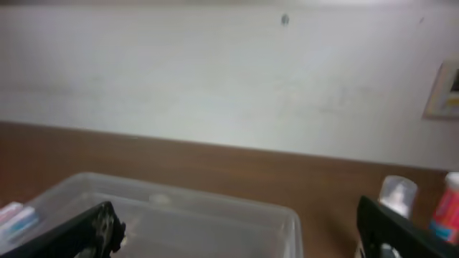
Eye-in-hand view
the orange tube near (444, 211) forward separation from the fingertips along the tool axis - 6 in.
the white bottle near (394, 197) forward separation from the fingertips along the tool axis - 5 in.
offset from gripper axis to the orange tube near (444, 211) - Right: 11 in, down: 6 in.
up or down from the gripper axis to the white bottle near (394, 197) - Down.
